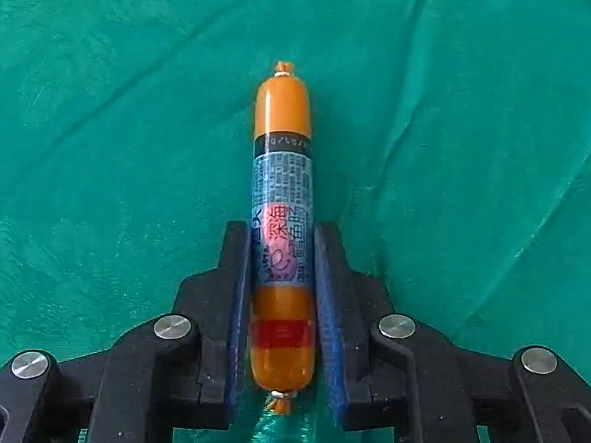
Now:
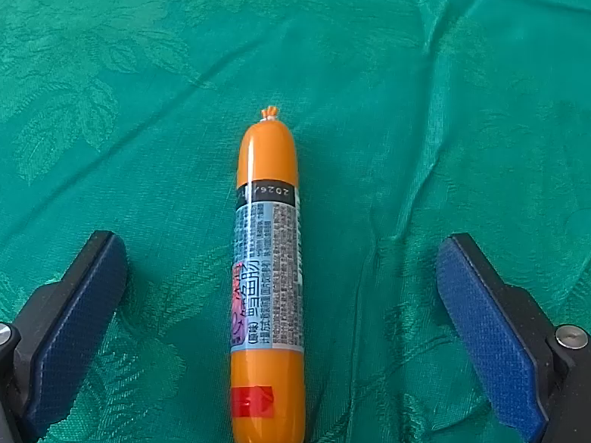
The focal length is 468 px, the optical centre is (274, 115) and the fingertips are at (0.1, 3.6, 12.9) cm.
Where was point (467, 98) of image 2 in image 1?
[444, 61]
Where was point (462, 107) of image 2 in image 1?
[439, 71]
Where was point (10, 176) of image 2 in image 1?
[13, 125]
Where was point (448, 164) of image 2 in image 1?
[422, 124]
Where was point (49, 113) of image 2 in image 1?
[49, 63]
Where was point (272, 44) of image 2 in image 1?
out of view
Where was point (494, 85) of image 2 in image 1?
[471, 51]
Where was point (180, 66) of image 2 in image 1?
[175, 18]
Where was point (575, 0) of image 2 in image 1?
out of view
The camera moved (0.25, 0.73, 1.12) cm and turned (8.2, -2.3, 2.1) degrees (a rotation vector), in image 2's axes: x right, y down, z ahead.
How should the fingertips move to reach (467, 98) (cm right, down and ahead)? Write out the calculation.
In image 1: (444, 61)
Lens distortion: too large to triangulate
Depth ~ 15.3 cm
Right of the camera ~ 6.7 cm
Down from the camera ~ -0.6 cm
Offset = (right, down, depth) - fingertips = (6.7, -0.6, 15.3) - (0.1, 3.6, 12.9) = (6.6, -4.2, 2.4) cm
Would closing now pinch that exact spot? no
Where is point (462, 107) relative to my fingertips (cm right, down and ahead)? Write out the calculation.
In image 1: (439, 71)
Lens distortion: too large to triangulate
Depth ~ 15.0 cm
Right of the camera ~ 6.4 cm
Down from the camera ~ -0.3 cm
Offset = (right, down, depth) - fingertips = (6.4, -0.3, 15.0) - (0.1, 3.6, 12.9) = (6.3, -3.9, 2.1) cm
Would closing now pinch that exact spot? no
